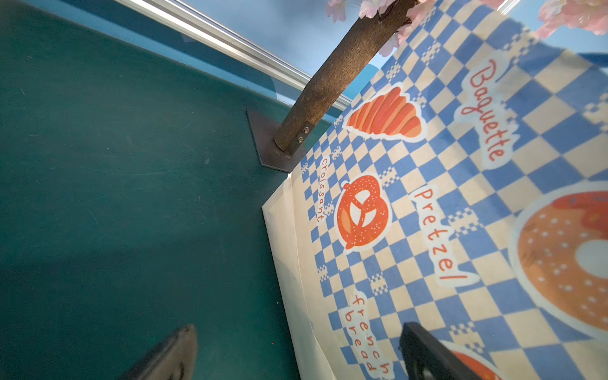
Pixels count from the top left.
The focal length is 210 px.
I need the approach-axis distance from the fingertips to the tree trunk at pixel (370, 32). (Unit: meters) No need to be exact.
0.29 meters
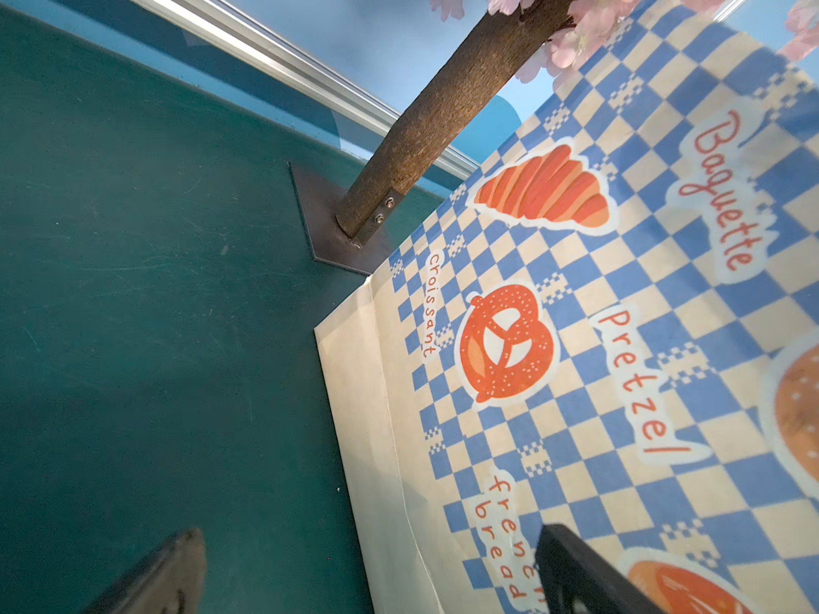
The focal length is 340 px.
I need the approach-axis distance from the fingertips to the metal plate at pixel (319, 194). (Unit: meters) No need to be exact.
0.37 meters
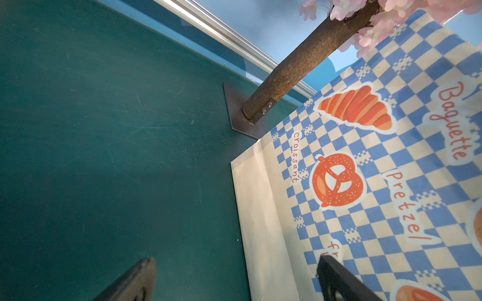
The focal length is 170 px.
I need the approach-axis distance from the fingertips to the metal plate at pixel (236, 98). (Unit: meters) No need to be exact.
0.38 meters
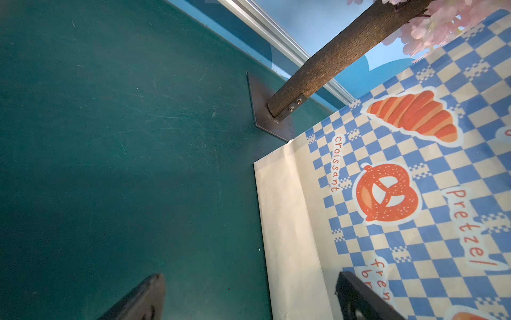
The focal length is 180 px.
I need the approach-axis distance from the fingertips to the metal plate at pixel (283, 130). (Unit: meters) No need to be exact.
0.33 meters
